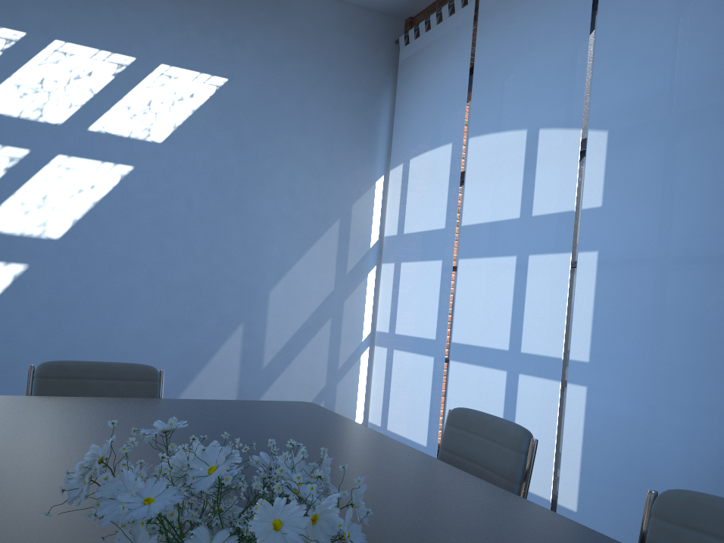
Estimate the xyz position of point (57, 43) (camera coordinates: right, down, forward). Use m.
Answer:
(-2.29, -1.71, 5.17)

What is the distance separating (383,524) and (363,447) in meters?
0.77

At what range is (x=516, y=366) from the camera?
4.25 metres

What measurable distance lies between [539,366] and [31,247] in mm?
3769

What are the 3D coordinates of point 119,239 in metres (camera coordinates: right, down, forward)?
(-1.91, -0.25, 5.32)

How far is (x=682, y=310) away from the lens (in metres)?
3.17

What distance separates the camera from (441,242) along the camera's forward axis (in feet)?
17.2

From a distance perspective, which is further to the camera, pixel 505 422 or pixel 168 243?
pixel 168 243

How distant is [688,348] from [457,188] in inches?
93.5

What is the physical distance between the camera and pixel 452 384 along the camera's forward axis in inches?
193

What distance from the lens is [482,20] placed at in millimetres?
5059

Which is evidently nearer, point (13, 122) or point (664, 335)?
point (664, 335)

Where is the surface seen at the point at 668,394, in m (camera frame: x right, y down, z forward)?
(1.48, 0.59, 3.19)

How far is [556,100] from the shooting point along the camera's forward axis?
419 cm

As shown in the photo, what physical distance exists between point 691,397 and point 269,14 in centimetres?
458

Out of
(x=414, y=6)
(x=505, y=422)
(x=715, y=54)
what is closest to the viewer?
(x=505, y=422)

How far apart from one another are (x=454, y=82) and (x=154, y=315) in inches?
119

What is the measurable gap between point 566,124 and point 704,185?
1.11 m

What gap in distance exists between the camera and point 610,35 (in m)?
3.83

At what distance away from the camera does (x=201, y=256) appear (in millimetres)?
5588

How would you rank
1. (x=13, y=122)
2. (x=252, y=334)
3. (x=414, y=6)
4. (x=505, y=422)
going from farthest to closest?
(x=414, y=6) > (x=252, y=334) > (x=13, y=122) > (x=505, y=422)

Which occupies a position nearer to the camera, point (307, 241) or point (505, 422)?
point (505, 422)

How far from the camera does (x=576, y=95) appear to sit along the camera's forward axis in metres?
4.03
